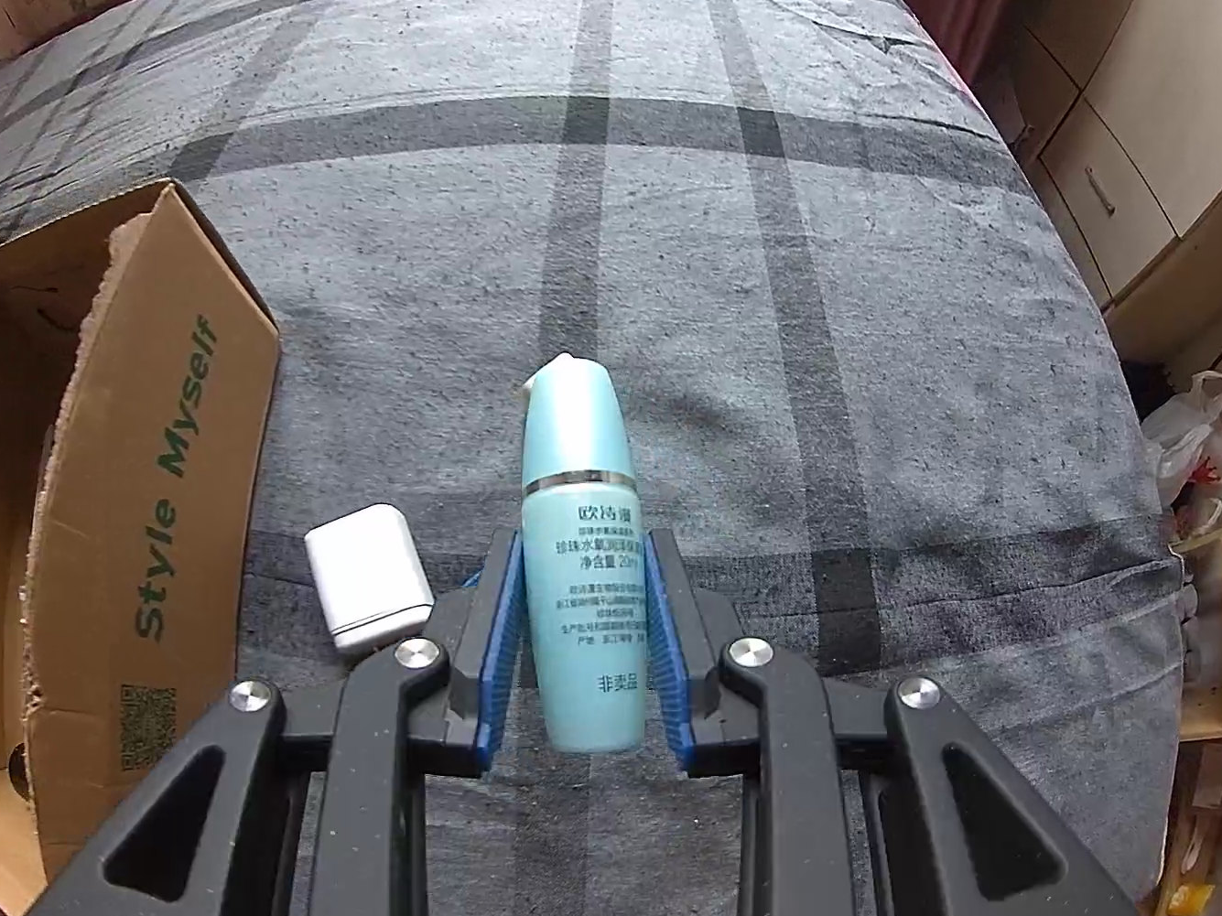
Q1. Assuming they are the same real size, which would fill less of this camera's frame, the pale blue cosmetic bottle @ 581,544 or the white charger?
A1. the white charger

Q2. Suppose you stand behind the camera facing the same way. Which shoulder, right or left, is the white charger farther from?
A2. right

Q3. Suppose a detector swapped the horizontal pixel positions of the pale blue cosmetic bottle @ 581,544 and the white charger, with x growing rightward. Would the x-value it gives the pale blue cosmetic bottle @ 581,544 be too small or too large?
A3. too small

